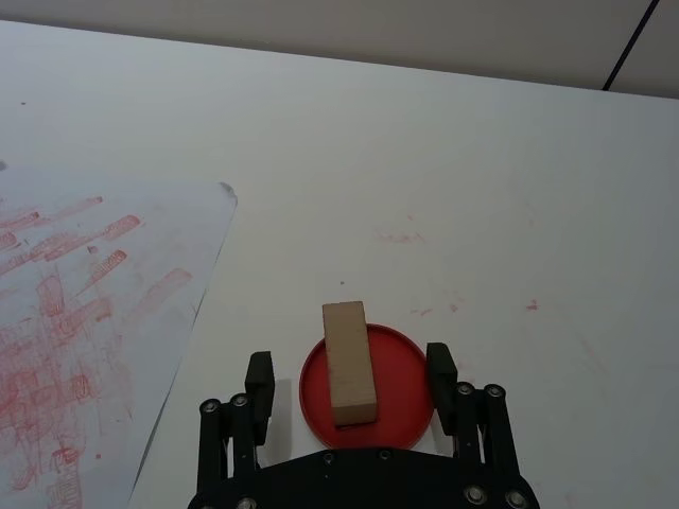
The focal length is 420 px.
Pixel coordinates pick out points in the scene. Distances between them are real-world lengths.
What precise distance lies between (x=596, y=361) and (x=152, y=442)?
216 mm

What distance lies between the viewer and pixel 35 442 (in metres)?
0.19

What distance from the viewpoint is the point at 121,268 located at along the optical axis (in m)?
0.25

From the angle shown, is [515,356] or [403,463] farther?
[515,356]

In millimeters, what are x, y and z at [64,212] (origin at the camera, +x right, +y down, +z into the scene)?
(-181, -28, 272)

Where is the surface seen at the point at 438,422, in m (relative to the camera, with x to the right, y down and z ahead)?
(0.044, 0.075, 0.186)

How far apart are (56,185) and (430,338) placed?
0.27 metres

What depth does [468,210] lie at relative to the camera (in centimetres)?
26.3

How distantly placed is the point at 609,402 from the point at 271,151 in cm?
24.9

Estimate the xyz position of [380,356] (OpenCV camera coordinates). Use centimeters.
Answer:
(1.9, 4.8, 19.7)

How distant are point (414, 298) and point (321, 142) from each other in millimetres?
137

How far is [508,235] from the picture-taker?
250 mm

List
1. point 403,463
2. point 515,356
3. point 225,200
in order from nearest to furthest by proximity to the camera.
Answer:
1. point 403,463
2. point 515,356
3. point 225,200

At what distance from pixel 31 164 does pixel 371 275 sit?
0.26 metres

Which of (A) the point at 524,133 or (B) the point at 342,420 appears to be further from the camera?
(A) the point at 524,133

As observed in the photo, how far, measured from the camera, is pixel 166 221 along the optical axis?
26.6cm

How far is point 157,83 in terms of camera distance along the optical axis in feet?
1.13

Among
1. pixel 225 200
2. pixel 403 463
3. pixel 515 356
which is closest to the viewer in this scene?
pixel 403 463

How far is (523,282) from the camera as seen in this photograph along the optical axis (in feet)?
0.76

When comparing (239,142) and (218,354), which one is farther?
(239,142)

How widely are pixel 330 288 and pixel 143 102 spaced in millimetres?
229

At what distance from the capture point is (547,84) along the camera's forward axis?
1.055 feet

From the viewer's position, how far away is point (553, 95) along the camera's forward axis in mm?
315
